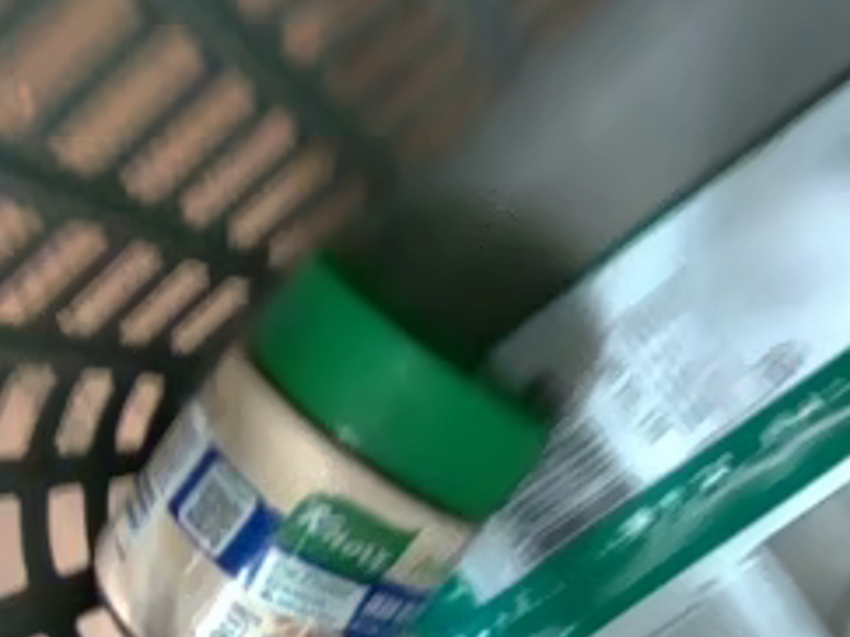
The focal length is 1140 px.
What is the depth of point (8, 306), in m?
0.195
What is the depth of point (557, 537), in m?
0.267
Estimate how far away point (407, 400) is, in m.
0.213
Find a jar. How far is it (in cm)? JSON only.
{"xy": [334, 467], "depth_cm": 21.4}
